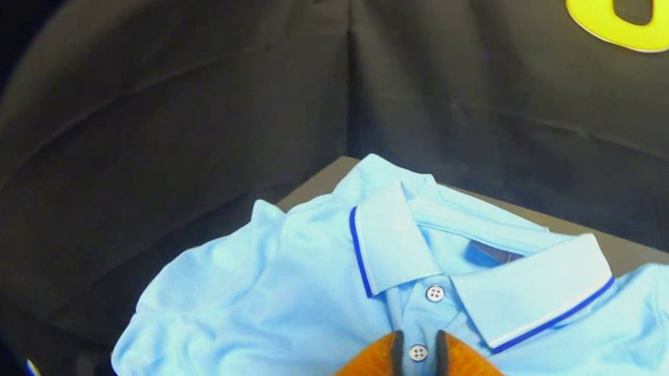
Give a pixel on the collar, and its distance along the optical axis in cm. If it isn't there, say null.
[531, 292], 13 centimeters
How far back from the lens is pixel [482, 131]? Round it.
Around 66 centimeters.
